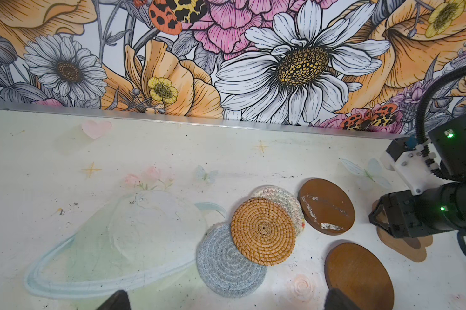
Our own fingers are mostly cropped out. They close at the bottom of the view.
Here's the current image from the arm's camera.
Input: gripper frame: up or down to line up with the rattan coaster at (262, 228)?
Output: In the gripper frame, the vertical direction toward the rattan coaster at (262, 228) is down.
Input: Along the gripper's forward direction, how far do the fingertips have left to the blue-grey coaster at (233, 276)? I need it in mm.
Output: Still 160 mm.
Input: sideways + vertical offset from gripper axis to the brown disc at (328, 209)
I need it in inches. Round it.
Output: The in-plane displacement from the gripper axis to the brown disc at (328, 209) amounts to 8 in to the right and 5 in down.
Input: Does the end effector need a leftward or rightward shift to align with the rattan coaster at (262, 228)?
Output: The answer is right.
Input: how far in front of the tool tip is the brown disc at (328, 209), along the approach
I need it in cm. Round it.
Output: Estimated 27 cm.
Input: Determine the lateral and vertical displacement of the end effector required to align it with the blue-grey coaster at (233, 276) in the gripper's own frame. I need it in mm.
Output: You'd move 9 mm to the right and 168 mm down.
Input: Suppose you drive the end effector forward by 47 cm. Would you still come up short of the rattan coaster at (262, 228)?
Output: No
